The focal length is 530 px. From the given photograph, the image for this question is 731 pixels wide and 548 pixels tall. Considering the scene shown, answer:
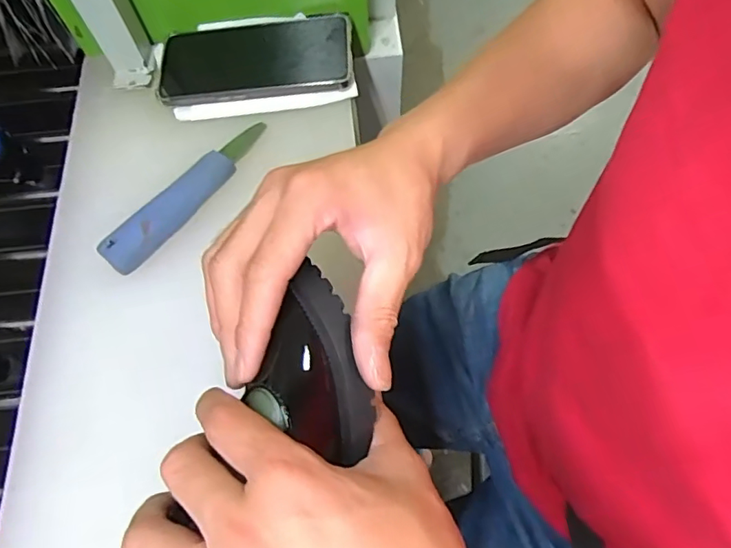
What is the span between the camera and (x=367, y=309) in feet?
0.865

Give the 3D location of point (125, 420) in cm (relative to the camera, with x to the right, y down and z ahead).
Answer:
(-16.6, 10.2, 36.5)

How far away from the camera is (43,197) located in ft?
1.597

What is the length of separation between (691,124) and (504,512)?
0.370 m

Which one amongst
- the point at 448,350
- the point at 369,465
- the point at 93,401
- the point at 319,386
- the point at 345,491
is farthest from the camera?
the point at 448,350

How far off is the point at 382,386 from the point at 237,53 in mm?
367

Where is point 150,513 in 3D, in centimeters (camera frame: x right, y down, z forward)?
(-9.4, 10.5, 23.2)

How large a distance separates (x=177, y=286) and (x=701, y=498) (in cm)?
33.9

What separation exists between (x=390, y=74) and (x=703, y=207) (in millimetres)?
371

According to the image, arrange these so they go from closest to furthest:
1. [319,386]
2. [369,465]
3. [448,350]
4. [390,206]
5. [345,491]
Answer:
[345,491] → [369,465] → [390,206] → [319,386] → [448,350]

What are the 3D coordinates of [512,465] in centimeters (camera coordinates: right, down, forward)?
(12.6, 16.5, 45.4)

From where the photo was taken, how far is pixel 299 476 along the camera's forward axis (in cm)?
20.6

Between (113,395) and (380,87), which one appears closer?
(113,395)

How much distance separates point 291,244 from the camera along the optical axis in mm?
249

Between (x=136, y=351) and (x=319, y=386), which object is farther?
(x=136, y=351)

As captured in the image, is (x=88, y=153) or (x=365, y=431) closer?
(x=365, y=431)

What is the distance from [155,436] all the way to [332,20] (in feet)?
1.219

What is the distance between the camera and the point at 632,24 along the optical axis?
35.4 cm

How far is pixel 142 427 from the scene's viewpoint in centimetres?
36.7

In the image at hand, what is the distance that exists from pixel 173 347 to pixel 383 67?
32.8 cm

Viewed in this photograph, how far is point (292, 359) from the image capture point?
31.5cm

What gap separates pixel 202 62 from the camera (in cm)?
48.2

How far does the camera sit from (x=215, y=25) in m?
0.462
